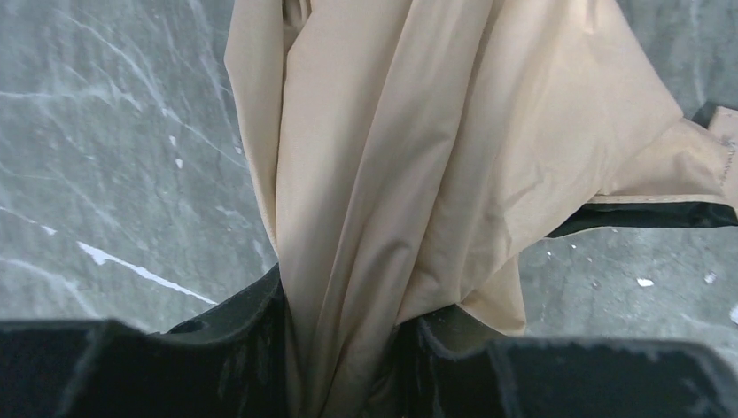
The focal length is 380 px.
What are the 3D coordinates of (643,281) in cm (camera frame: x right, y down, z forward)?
(9.4, 2.5, 13.0)

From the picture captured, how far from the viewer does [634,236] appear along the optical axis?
127 mm

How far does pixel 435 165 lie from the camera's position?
0.08 m

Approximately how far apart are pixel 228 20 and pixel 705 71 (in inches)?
6.49

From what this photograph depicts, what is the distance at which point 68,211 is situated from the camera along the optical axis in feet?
0.72

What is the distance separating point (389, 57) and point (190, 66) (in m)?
0.12

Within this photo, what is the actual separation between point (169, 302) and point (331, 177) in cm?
17.6

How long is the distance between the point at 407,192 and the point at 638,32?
94 millimetres

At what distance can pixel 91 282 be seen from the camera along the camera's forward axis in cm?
22.9

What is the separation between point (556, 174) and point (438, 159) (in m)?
0.03

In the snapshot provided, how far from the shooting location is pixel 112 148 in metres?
0.19

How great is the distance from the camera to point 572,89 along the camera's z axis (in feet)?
0.27

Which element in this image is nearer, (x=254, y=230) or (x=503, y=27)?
(x=503, y=27)

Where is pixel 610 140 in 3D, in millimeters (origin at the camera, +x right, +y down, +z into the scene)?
(50, -14, 79)

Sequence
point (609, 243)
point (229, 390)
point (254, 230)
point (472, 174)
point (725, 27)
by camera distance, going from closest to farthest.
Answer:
point (229, 390) → point (472, 174) → point (725, 27) → point (609, 243) → point (254, 230)

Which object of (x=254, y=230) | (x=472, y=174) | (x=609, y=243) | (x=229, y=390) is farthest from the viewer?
(x=254, y=230)

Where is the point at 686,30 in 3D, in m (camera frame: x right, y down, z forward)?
(0.091, -0.051, 0.109)

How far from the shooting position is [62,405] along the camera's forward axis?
32 millimetres

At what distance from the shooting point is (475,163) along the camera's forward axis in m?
0.08

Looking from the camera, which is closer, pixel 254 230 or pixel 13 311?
pixel 254 230

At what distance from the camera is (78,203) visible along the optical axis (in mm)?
214

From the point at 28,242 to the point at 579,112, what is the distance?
1.006 ft

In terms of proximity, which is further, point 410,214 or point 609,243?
point 609,243
